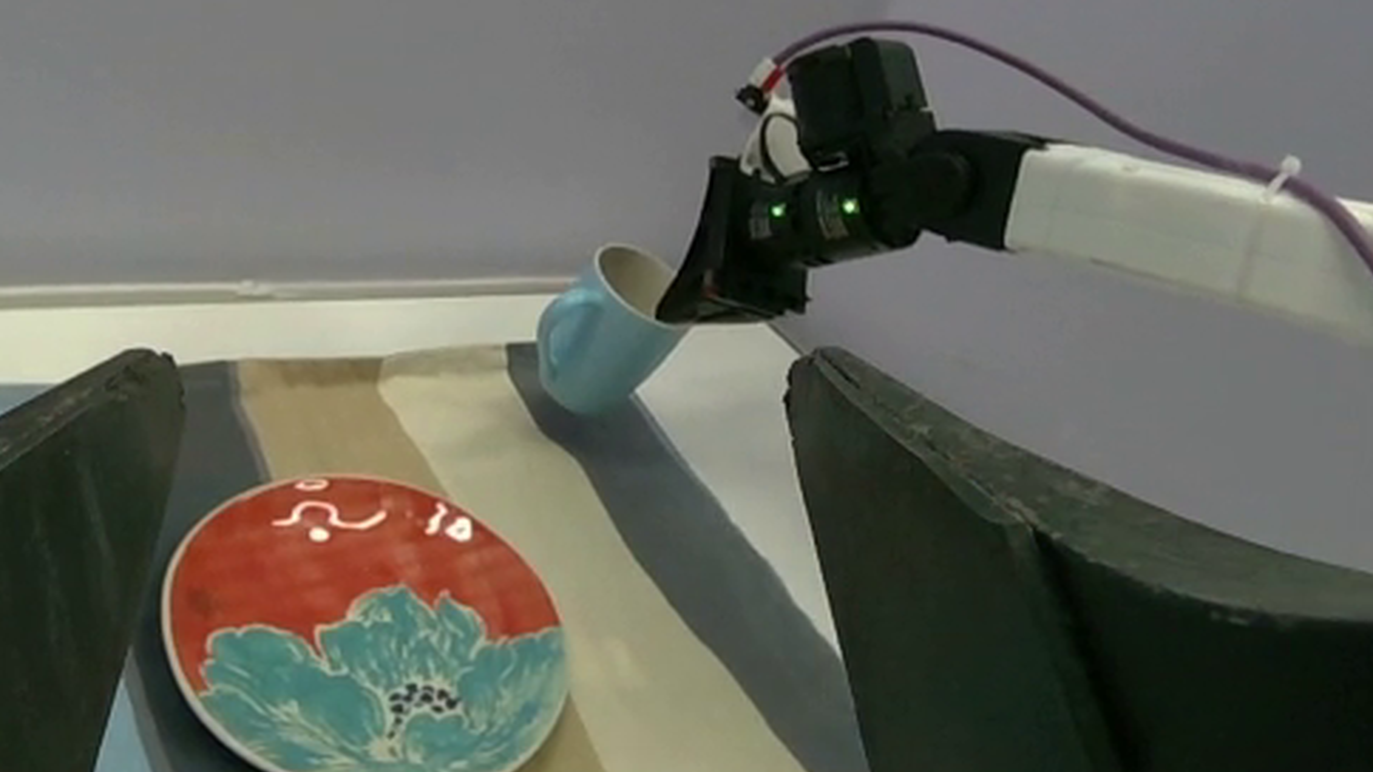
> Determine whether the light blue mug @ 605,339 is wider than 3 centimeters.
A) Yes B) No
A
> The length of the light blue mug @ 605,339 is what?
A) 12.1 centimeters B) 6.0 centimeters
A
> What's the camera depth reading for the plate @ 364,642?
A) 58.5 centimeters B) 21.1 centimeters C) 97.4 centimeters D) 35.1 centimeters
A
